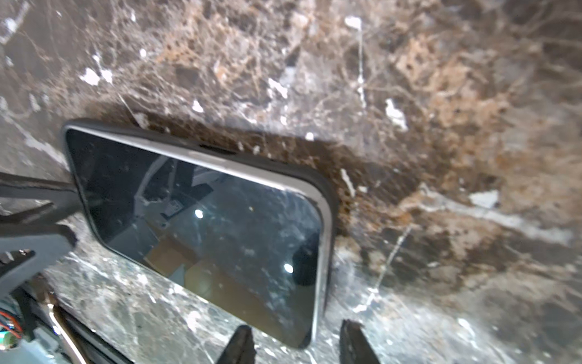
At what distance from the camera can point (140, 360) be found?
0.229 m

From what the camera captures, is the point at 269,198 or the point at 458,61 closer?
the point at 458,61

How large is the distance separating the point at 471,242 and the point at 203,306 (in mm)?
142

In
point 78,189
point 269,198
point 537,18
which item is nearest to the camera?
point 537,18

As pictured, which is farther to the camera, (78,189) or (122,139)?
(78,189)

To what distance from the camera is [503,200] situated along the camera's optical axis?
0.080 m

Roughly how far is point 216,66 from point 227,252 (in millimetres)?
71

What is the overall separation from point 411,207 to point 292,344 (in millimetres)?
79

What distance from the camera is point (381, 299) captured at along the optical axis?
0.357 ft

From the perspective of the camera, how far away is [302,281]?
0.346 ft

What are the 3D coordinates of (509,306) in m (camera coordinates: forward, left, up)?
(0.088, -0.072, -0.038)

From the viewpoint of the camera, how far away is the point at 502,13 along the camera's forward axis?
0.067 metres

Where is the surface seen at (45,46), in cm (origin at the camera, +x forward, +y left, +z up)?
(14.8, 12.9, 6.7)

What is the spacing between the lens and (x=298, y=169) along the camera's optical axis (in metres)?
0.099

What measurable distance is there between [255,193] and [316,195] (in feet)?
0.074

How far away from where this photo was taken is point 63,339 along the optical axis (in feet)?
0.863

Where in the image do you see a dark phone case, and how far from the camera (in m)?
(332, 203), 0.096 m

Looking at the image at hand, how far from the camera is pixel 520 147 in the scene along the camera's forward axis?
74 millimetres
